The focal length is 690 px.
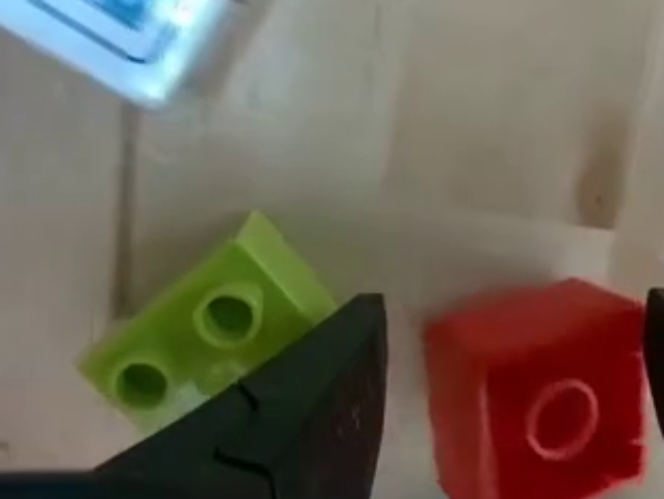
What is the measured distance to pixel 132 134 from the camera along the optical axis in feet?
0.399

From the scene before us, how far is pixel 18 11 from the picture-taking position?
99 millimetres

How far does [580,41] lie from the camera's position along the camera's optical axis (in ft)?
0.375

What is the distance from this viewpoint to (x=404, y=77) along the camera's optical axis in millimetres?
117

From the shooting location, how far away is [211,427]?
0.226ft

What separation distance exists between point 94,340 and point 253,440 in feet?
0.244

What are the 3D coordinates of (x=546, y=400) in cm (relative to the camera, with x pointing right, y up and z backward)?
(3.2, -2.3, -10.1)

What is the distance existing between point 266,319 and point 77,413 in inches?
1.88

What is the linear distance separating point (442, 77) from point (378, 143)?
0.052ft

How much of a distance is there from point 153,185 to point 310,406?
65 millimetres

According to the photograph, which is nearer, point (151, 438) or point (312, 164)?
point (151, 438)

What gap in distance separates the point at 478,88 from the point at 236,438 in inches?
3.00

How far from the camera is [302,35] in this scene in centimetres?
11.6

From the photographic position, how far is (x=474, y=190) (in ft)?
0.401

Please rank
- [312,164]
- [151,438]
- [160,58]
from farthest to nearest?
[312,164] → [160,58] → [151,438]

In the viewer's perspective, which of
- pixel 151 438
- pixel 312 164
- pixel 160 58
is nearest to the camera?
pixel 151 438

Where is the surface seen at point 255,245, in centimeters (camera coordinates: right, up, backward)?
(-1.1, 0.1, -11.1)

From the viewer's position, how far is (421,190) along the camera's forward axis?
12.3 cm

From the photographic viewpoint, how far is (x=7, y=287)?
130 mm

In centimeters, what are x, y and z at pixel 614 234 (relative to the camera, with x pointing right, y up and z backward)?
(5.3, 0.3, -12.4)

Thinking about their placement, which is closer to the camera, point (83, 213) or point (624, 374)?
point (624, 374)
